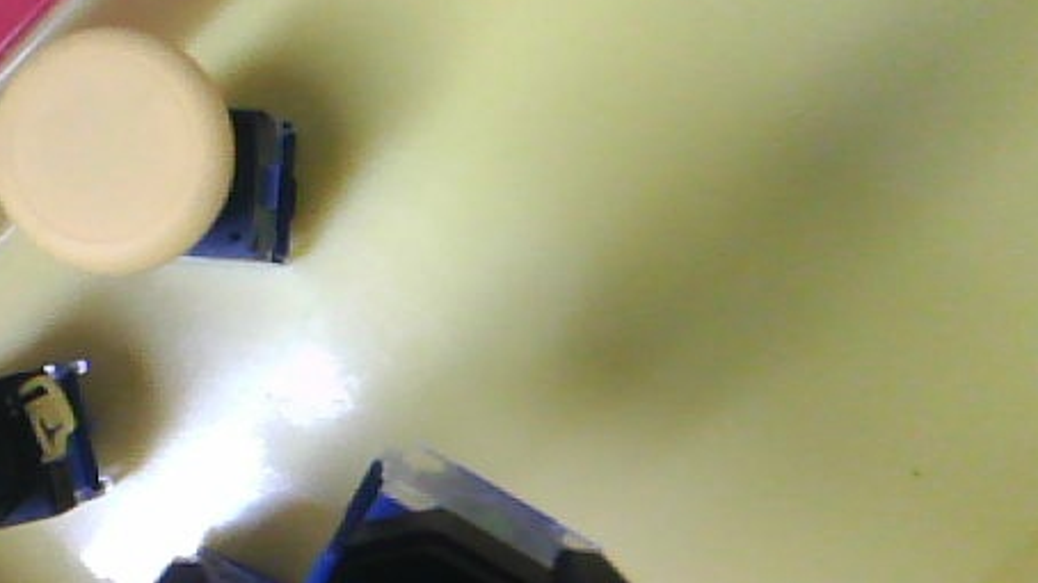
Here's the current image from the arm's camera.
[request] Is the yellow button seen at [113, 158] over 84 mm wide?
[reply] No.
[request] Determine whether the yellow button must move left or right to become horizontally centred in the image.
[reply] Right.
